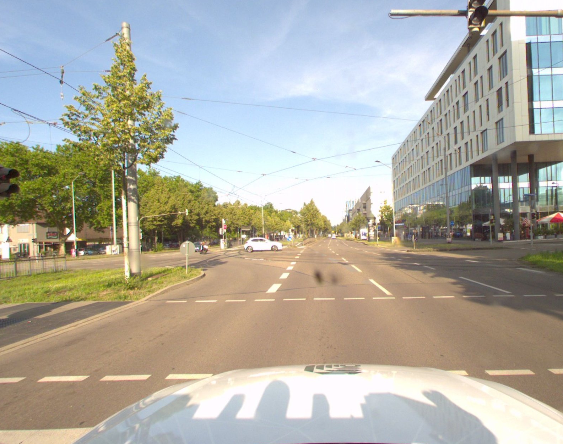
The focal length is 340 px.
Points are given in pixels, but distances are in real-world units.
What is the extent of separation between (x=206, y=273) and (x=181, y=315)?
8135 mm

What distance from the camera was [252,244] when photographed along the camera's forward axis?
36726 millimetres

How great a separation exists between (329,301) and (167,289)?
4937 mm

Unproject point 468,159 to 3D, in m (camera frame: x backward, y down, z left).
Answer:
(-47.07, -8.99, -27.28)

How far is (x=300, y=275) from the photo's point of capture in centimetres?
1294

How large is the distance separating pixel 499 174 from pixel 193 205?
5290 centimetres

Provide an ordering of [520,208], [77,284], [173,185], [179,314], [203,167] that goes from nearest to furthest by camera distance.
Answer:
1. [179,314]
2. [77,284]
3. [203,167]
4. [520,208]
5. [173,185]

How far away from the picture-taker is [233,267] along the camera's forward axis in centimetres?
1755

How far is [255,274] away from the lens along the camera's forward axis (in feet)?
45.2

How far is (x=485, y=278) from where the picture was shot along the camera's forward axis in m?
10.0

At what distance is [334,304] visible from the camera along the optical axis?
7.27 metres

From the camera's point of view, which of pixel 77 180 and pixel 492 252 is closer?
pixel 492 252

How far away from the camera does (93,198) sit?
5314cm

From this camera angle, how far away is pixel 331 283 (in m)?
10.5

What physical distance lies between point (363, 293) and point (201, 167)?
19.4 m

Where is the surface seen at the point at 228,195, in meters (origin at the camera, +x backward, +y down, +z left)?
(-34.31, -2.49, 4.88)

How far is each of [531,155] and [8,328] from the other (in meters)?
49.6

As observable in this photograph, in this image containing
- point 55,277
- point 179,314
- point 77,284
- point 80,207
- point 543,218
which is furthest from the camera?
point 80,207

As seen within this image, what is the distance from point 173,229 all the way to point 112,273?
52333mm

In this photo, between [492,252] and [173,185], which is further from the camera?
[173,185]

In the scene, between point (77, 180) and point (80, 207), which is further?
point (80, 207)

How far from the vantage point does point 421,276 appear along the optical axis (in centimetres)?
1111

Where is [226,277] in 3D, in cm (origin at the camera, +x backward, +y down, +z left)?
(-1305, 206, 192)
